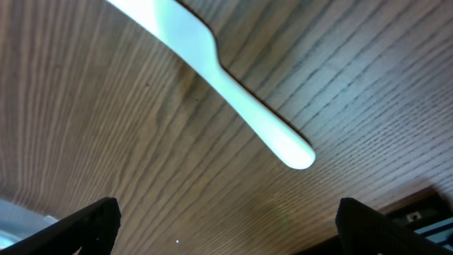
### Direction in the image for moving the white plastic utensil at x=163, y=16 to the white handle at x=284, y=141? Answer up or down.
down

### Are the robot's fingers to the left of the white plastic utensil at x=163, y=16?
no

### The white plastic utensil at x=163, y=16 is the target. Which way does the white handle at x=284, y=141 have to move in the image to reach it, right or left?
left

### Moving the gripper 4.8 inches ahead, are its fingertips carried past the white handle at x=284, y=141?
yes

